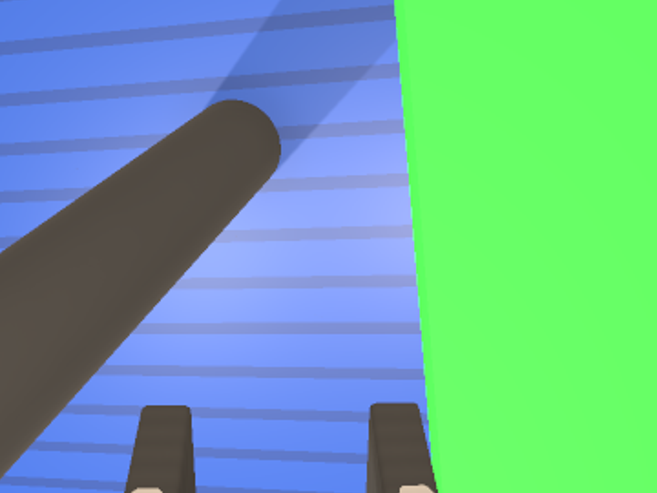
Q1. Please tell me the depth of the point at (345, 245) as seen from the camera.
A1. It's about 0.898 m away.

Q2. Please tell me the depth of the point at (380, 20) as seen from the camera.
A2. It's about 0.812 m away.

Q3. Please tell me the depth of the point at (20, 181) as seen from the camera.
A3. It's about 0.948 m away.

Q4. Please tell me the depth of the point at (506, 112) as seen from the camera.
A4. It's about 0.162 m away.

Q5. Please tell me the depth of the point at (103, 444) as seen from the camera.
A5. It's about 1.052 m away.

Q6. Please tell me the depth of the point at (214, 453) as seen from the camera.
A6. It's about 1.023 m away.

